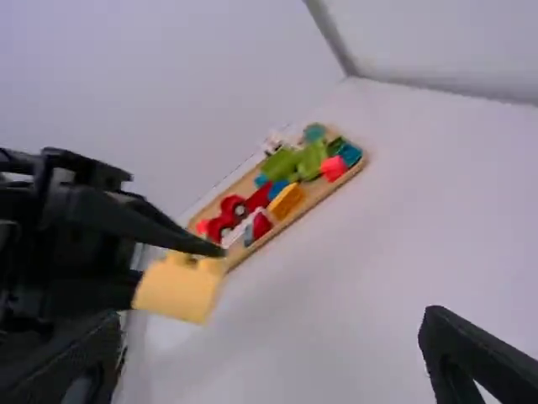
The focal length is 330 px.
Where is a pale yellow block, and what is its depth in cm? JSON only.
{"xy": [178, 286], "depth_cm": 14.5}
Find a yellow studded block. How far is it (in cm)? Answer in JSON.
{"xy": [287, 201], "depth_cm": 52.7}
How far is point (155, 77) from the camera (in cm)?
73.5
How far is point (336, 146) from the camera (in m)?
0.551
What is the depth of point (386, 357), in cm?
28.3
